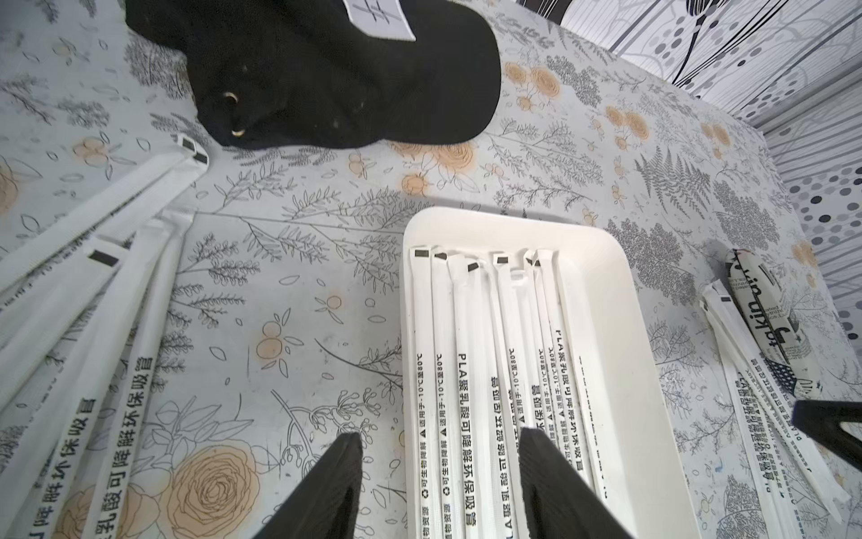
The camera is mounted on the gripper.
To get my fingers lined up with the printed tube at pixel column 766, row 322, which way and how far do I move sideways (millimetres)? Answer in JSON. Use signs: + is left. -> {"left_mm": -354}
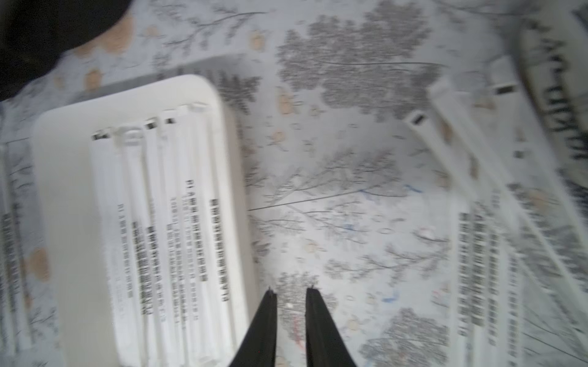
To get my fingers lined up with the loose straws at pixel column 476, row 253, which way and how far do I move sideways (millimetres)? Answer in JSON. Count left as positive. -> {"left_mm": -141}
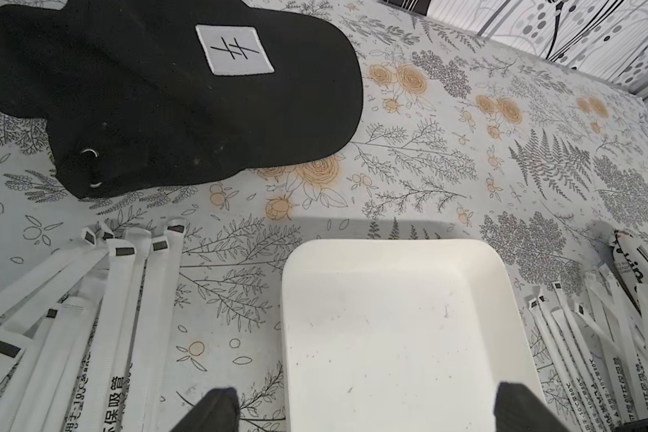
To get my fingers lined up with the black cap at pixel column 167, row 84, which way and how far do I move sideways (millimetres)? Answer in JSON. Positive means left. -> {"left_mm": 112}
